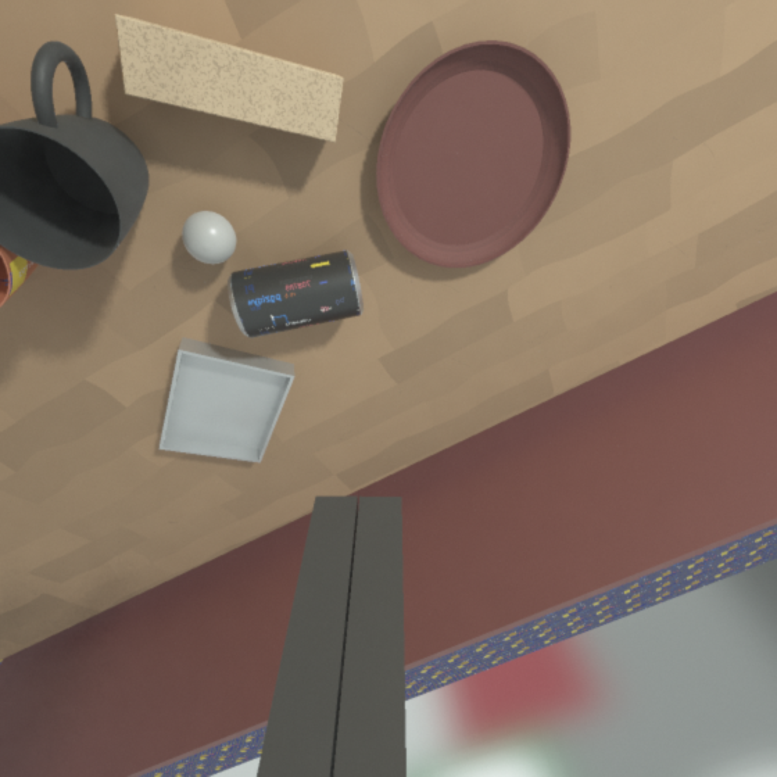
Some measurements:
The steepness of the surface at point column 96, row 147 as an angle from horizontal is 89 deg.
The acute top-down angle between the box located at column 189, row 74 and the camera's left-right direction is 13 deg.
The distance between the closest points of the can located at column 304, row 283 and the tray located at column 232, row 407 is 4.9 cm.
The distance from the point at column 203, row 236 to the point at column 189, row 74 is 11.3 cm.
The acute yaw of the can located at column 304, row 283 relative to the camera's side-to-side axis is 7 deg.
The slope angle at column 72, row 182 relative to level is 0 deg.
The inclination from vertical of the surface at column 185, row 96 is 90 deg.
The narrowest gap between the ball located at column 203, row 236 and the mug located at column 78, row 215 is 3.2 cm.
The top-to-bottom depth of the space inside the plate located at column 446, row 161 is 1.6 cm.
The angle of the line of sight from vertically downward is 41 deg.
